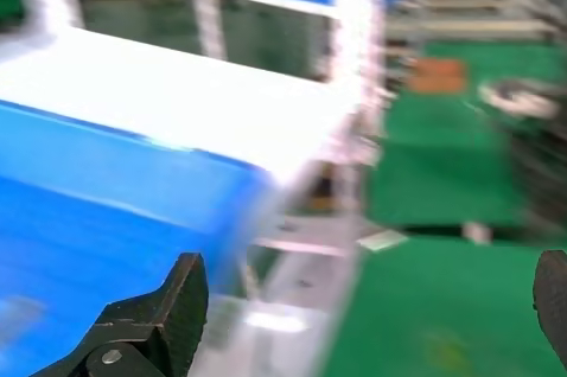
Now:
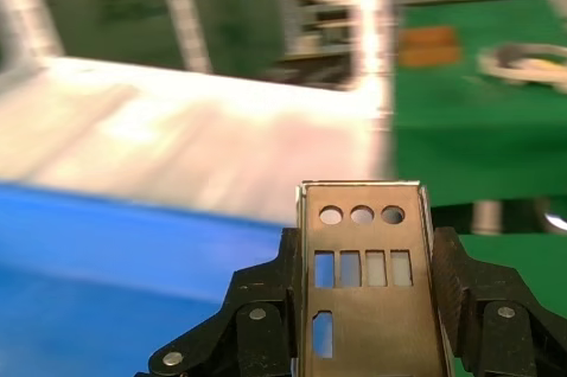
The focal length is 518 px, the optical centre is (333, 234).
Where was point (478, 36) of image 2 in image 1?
[489, 71]
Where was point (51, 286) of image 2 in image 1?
[22, 192]
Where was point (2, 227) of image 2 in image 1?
out of view
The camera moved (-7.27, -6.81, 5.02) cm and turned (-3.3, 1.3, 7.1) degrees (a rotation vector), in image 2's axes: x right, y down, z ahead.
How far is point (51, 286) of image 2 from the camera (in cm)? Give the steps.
In image 1: (22, 192)
Lens distortion: small
Corrected for the turn = (22, 192) rotated by (3.3, -1.3, -7.1) degrees = (0, 201)
Parallax in y = 201 - 286 = -85 px
Pixels from centre = 201 - 234 = -33 px
Depth = (focal length × move down - pixels from centre × move ahead) / parallax = (518 × (-6.81) - (-33) × 5.02) / (-85) = (-3527.58 - (-165.66)) / (-85) = -3361.92 / (-85) = 39.6 cm
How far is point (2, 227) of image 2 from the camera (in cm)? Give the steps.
In image 1: out of view, so can't triangulate
Depth ≈ 39.9 cm
